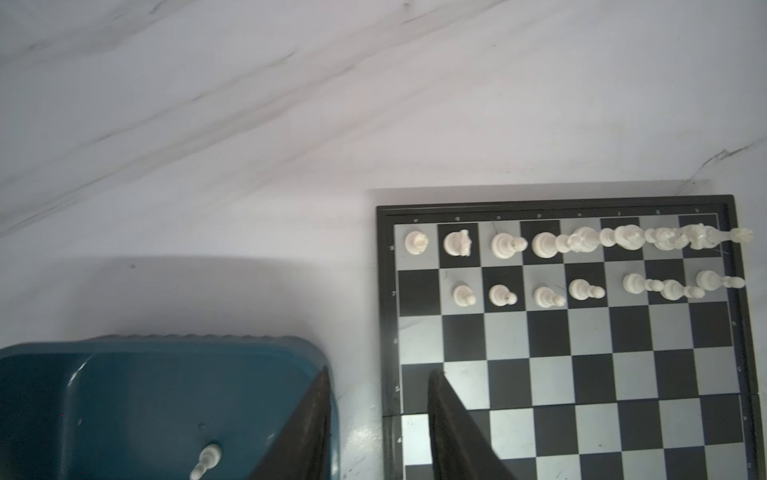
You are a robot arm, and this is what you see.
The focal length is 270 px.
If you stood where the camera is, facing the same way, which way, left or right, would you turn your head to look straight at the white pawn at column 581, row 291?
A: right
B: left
A
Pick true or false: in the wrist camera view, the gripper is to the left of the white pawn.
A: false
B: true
B
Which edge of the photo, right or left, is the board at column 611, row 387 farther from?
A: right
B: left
B
